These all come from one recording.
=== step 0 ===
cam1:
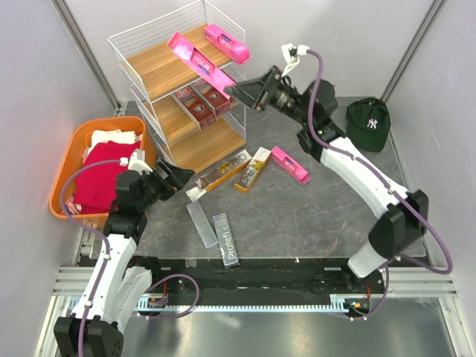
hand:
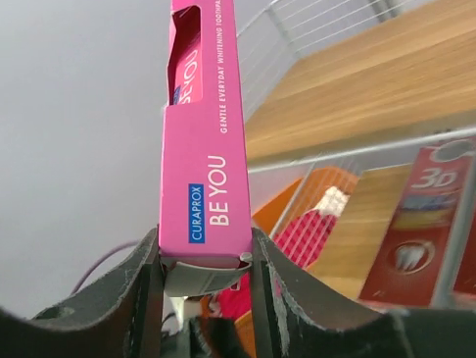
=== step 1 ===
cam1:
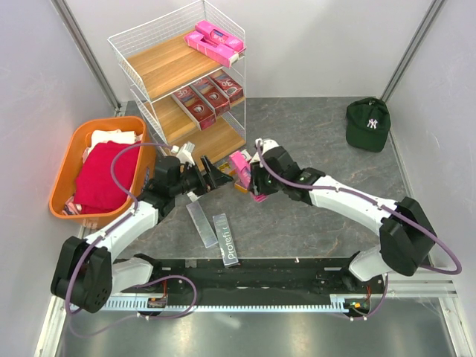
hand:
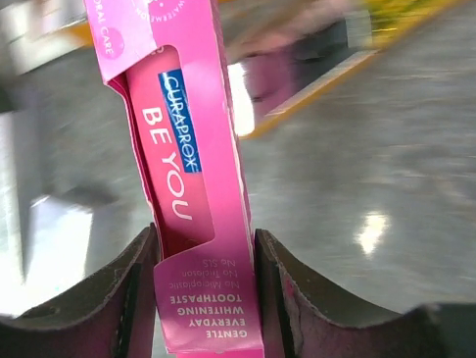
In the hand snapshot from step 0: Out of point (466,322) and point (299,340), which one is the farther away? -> Point (299,340).
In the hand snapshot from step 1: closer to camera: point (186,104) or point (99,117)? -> Point (186,104).
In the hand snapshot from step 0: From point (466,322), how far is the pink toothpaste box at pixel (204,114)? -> 12.6 centimeters.
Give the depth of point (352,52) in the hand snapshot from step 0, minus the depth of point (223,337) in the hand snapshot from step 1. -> 23.0 centimeters.
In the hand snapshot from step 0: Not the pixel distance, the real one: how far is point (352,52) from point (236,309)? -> 48.7 centimeters.
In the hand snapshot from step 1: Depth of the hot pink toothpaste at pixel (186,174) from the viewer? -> 12.2 centimeters.
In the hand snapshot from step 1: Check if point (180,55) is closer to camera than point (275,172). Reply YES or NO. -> YES.
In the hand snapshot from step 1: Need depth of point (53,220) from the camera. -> 25.5 centimeters.
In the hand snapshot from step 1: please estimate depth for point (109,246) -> 28.4 centimeters.
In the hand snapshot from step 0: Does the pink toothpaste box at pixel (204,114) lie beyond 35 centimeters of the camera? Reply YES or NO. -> NO.
